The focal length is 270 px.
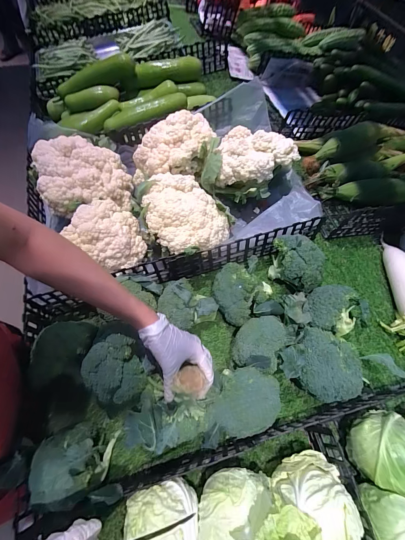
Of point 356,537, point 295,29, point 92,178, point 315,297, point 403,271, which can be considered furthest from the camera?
point 295,29

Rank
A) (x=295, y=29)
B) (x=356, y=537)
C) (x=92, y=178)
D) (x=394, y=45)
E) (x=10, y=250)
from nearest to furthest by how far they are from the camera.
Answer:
(x=10, y=250)
(x=356, y=537)
(x=92, y=178)
(x=295, y=29)
(x=394, y=45)

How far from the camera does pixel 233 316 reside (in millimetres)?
554

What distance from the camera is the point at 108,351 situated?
46.0cm

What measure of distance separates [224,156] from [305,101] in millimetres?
654

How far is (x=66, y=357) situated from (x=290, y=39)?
1368mm

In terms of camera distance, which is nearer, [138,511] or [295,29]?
[138,511]

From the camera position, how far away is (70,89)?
3.192ft

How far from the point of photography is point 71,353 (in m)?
0.49

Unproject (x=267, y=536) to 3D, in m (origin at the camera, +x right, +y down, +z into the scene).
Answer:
(0.086, 0.351, 0.358)

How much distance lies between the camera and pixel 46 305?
1.967 ft

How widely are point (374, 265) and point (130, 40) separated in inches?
50.40

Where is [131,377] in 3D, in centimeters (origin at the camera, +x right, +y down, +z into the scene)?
(-11.8, 17.9, 45.2)

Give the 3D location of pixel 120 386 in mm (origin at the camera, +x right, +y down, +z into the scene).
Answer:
(-135, 193, 449)

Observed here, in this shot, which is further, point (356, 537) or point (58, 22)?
point (58, 22)

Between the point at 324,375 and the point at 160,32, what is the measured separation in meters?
1.41

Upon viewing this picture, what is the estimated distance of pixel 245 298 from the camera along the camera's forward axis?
1.807 feet

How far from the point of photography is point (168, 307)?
540 mm

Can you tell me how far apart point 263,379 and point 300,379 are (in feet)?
0.24

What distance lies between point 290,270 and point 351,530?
401 mm

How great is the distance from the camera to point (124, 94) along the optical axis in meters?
1.00

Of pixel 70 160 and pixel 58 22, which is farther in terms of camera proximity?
pixel 58 22

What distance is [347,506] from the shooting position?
0.39 meters
